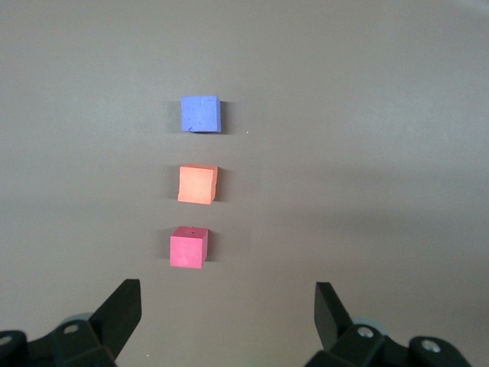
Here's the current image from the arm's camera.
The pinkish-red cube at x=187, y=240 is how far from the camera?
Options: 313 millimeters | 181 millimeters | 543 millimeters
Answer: 543 millimeters
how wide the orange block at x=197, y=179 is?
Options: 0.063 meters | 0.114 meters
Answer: 0.063 meters
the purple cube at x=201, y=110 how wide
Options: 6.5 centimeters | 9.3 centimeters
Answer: 6.5 centimeters
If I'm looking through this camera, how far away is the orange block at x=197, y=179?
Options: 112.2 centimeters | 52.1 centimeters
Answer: 52.1 centimeters
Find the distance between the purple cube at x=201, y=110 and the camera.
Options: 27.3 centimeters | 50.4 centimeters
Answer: 50.4 centimeters
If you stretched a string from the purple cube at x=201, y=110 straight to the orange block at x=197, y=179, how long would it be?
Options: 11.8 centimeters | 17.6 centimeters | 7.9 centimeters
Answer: 11.8 centimeters
